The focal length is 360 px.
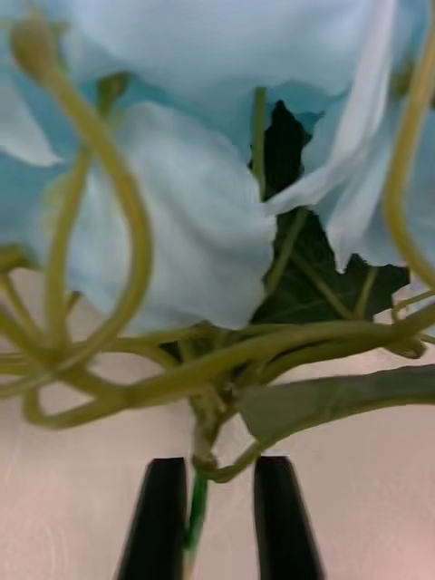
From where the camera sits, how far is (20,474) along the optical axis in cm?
12.8

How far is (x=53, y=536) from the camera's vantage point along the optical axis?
0.443 ft

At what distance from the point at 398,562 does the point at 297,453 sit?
59 millimetres

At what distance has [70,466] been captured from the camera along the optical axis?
126 mm

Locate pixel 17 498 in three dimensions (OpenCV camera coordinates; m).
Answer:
(-0.073, 0.078, 0.131)

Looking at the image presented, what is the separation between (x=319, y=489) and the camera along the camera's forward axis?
121 millimetres

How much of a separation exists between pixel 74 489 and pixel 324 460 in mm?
89

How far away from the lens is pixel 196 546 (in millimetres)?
130

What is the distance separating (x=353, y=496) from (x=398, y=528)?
21mm

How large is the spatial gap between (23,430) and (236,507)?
0.261ft

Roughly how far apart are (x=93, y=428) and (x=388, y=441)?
0.320ft

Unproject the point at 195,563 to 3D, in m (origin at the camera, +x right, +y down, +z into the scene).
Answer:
(-0.007, 0.103, 0.134)

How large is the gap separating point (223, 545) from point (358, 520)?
49mm

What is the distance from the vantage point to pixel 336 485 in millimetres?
120

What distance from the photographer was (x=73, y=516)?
13.2 cm

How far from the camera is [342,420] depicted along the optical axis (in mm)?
113

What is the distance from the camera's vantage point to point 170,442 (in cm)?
12.0

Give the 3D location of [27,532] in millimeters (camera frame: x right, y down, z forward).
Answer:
(-71, 93, 136)
